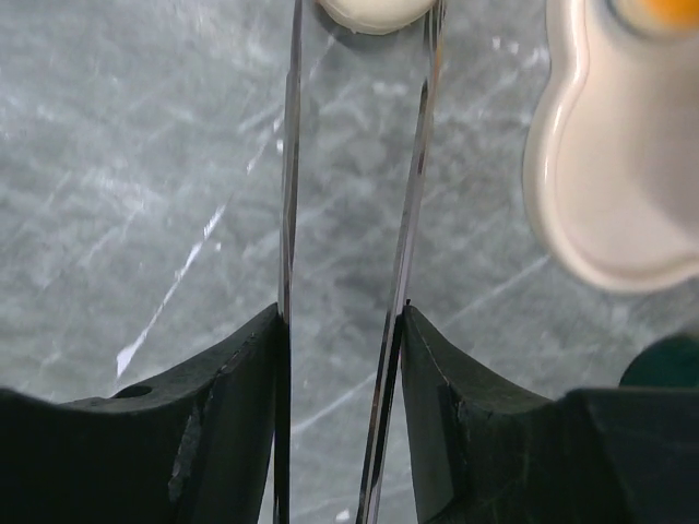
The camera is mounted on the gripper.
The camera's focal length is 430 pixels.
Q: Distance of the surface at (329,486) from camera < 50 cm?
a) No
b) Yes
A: b
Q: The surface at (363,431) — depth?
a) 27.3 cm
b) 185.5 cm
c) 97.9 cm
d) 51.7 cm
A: a
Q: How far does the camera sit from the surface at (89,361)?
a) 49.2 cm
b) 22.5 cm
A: b
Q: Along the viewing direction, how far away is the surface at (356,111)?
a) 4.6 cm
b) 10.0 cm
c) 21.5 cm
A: c
